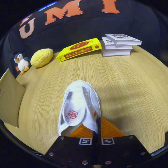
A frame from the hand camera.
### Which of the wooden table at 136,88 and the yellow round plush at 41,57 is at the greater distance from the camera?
the yellow round plush

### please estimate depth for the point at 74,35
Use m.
0.521m

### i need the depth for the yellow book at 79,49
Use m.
0.363m

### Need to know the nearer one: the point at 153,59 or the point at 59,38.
the point at 153,59

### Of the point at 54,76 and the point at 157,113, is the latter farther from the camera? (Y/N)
N

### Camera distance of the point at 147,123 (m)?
0.112m

